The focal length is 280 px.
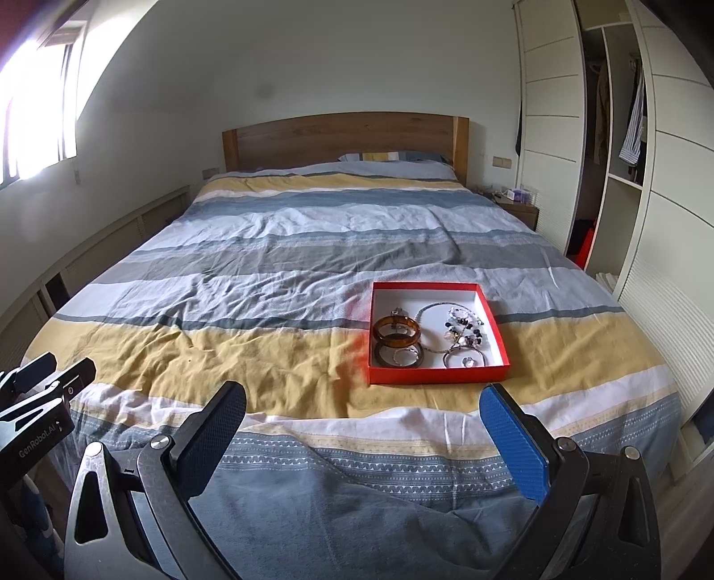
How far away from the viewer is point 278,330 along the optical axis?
1.504 feet

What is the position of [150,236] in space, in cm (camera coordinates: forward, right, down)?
(152.7, -156.5, -49.6)

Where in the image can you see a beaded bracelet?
[464,324]

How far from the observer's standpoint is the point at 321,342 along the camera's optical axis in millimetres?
437

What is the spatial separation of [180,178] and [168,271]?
1.775 metres

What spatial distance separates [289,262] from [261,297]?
16.1cm

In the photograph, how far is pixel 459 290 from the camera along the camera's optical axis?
1.663ft

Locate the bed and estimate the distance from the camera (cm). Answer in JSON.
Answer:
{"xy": [285, 250], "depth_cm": 73.7}

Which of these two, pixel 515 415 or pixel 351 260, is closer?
pixel 515 415

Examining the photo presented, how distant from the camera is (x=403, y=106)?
1607mm

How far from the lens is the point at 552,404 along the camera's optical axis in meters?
0.298

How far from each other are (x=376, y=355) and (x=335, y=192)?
3.752 feet

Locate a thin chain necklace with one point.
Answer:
[429,306]

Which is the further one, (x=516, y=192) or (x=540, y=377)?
(x=516, y=192)

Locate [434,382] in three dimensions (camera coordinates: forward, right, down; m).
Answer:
(0.362, 0.098, 0.109)

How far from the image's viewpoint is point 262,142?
1.708 m

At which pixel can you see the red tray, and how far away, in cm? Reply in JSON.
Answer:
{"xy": [434, 372], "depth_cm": 35.1}

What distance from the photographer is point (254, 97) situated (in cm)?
152.8

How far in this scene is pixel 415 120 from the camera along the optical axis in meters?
1.624

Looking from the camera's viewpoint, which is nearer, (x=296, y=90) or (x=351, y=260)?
(x=351, y=260)

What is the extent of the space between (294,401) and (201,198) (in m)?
1.587
